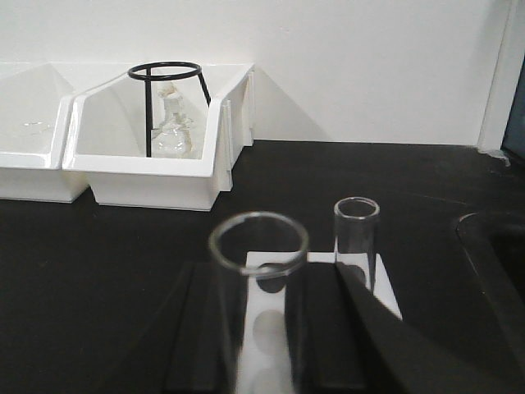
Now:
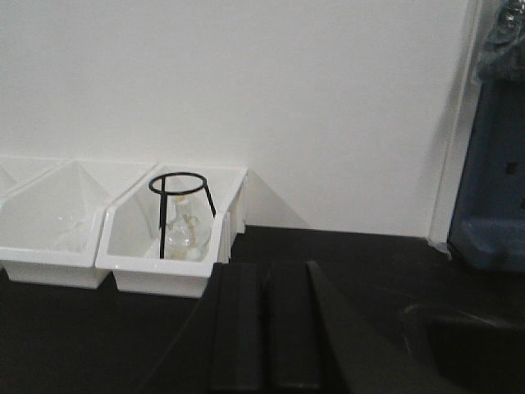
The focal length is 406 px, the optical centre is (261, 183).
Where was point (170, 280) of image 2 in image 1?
[157, 185]
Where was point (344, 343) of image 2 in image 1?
on the gripper
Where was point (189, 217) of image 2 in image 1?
[182, 116]
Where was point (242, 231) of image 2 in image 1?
[249, 143]
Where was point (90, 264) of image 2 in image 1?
[56, 166]
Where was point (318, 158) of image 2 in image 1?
[342, 47]
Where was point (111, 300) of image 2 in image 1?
[86, 213]
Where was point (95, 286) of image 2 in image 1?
[69, 199]
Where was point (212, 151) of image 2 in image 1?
[210, 44]
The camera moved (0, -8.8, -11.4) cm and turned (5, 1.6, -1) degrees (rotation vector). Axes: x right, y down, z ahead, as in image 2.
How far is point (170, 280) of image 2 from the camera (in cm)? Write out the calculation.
In image 1: (157, 185)
Lens distortion: small
Without the rotation = (157, 185) rotated by (-5, -1.6, 1) degrees = (144, 219)
Parallax in y = 219 - 280 = -61 px
Pixels from centre = 219 - 183 = 36 px
Depth = (focal length * move down - pixels from centre * move ahead) / parallax = (406 * (-8.8) - 36 * (-11.4)) / (-61) = (-3572.8 - (-410.4)) / (-61) = -3162.4 / (-61) = 51.8 cm
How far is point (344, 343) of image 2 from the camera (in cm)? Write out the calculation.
In image 1: it moves with the camera, so can't triangulate
Estimated depth ~ 7.6 cm
